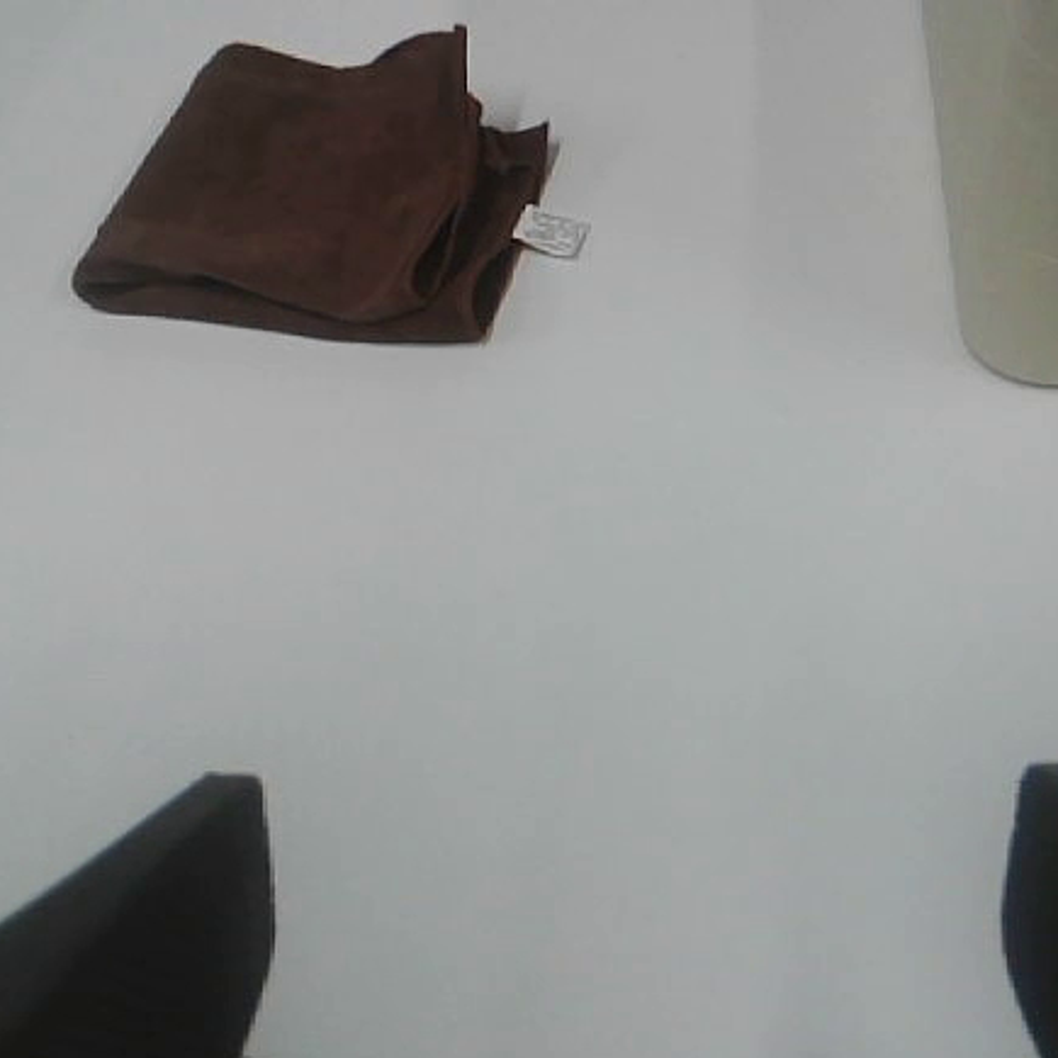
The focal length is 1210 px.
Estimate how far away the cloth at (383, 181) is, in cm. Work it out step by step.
Actual size ≈ 17.5 cm
Edge pixels: (150, 153), (534, 200)
Apparent size = √((534 − 150)² + (200 − 153)²) = 387 px
Depth = focal length × actual size ÷ apparent size = 1210 × 17.5 ÷ 387 = 54.7 cm
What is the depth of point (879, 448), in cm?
45.8
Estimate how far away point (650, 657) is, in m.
0.405
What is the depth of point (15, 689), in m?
0.402
